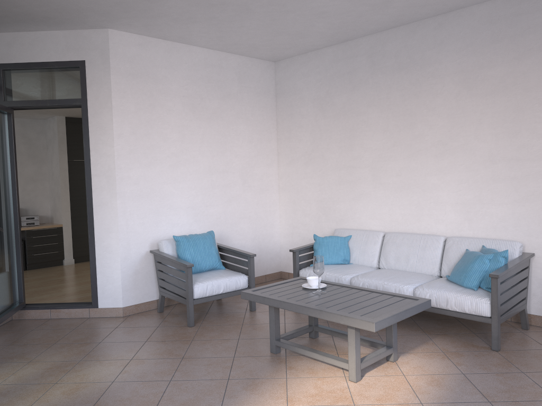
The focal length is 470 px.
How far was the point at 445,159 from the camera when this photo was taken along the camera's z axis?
461 cm

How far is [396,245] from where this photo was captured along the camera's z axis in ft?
15.7

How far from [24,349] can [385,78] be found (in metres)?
4.32

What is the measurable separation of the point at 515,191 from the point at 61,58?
4.48m

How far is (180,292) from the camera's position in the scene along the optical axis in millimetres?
4501

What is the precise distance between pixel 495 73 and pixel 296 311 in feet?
9.24

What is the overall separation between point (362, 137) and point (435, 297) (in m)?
2.10

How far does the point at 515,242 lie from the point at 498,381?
55.6 inches

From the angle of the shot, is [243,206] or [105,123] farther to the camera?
[243,206]

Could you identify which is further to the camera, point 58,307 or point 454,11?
point 58,307

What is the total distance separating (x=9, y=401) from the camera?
9.85 ft

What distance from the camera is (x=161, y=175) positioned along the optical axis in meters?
5.08

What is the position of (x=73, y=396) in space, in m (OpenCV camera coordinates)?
(-1.28, 1.26, 3.05)

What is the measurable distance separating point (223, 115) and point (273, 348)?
3017 mm

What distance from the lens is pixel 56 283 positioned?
23.1 ft

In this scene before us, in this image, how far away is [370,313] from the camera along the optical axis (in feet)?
10.0

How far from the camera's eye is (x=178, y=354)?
3707mm

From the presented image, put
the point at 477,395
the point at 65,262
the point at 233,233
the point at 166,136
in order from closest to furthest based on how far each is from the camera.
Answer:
the point at 477,395 → the point at 166,136 → the point at 233,233 → the point at 65,262

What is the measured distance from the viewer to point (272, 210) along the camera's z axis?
624 centimetres

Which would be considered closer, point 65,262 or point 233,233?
point 233,233

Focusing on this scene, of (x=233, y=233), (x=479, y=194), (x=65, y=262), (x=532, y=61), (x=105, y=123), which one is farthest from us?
(x=65, y=262)

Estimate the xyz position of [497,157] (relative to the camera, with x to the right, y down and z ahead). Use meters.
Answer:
(2.05, -0.41, 4.26)

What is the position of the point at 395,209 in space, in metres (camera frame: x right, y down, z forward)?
(1.34, 0.07, 5.04)
